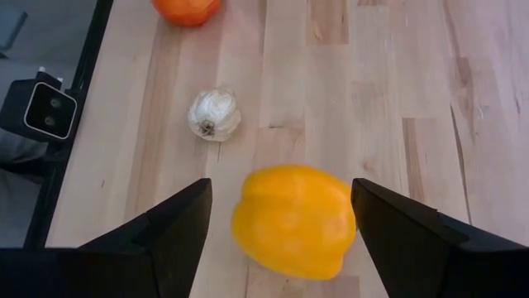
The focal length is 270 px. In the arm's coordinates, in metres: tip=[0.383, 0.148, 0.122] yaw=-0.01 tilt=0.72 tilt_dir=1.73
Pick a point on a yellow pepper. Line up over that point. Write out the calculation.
Yellow pepper: pixel (293, 219)
Where the gripper would land: (295, 210)
Error right in the picture ≈ -0.001 m
Error up in the picture ≈ -0.005 m
Picture right, in the arm's axes = (cos(yaw), sin(yaw)) = (cos(-0.01), sin(-0.01)) = (1.000, -0.010)
Picture up, in the arm's axes = (-sin(yaw), cos(yaw)) = (0.010, 1.000)
Move = error right * picture right + error up * picture up = -0.001 * (1.000, -0.010) + (-0.005) * (0.010, 1.000) = (-0.001, -0.005) m
Goal = tip + move = (0.383, 0.148) + (-0.001, -0.005) = (0.382, 0.143) m
Length of the move = sqrt((-0.001)^2 + (-0.005)^2) = 0.005 m
Lined up before the move (within 0.02 m)? 0.005 < 0.02, so yes
